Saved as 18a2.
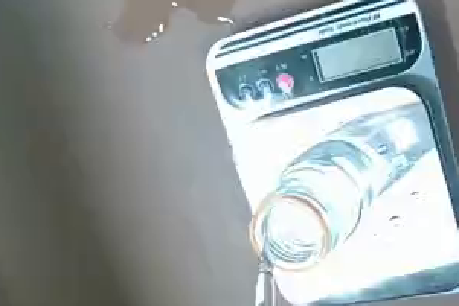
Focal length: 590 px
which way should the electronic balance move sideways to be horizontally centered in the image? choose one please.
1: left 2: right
1
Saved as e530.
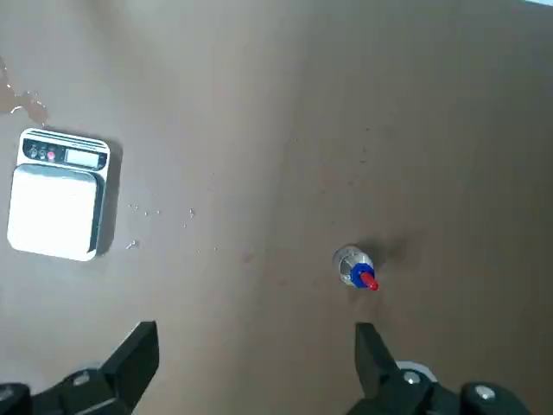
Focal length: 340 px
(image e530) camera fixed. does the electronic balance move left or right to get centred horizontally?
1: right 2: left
1
